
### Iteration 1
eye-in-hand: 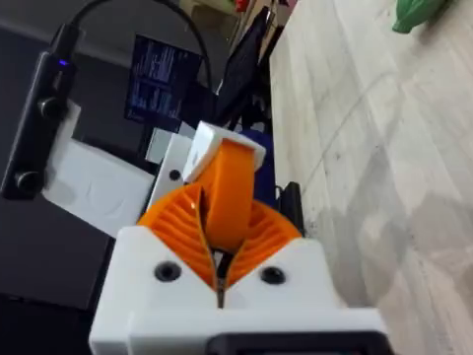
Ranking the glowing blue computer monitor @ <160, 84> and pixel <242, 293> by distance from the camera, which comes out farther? The glowing blue computer monitor @ <160, 84>.

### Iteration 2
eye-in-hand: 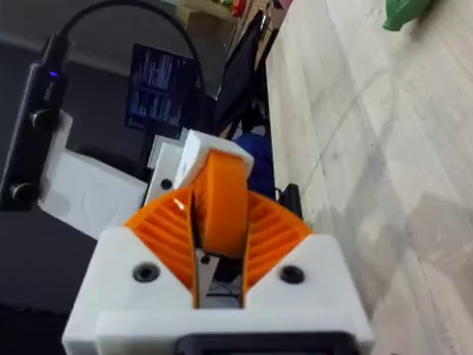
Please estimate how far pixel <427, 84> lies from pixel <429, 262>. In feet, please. Approx. 0.5 ft.
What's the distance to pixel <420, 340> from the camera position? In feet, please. Approx. 0.8 ft.
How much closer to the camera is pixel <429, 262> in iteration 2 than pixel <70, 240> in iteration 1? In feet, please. 6.0 ft.
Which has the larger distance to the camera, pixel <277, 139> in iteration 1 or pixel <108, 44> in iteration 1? Pixel <108, 44> in iteration 1.
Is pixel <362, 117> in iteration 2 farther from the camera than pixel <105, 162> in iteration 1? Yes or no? Yes.
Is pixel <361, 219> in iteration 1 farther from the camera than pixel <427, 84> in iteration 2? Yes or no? Yes.
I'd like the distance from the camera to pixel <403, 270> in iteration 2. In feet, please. Approx. 0.9 ft.
